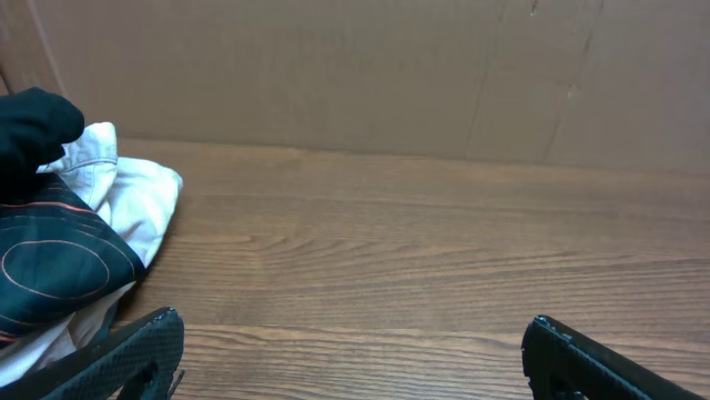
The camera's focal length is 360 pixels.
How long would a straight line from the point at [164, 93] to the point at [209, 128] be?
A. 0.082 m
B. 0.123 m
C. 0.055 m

A

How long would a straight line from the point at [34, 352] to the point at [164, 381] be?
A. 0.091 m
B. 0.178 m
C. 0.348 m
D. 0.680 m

B

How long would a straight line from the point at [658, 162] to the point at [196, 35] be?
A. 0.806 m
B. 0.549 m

A

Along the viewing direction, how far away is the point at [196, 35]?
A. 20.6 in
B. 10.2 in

A

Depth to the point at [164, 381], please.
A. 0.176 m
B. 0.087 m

B

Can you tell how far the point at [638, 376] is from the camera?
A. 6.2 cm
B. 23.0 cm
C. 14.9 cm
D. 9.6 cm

A

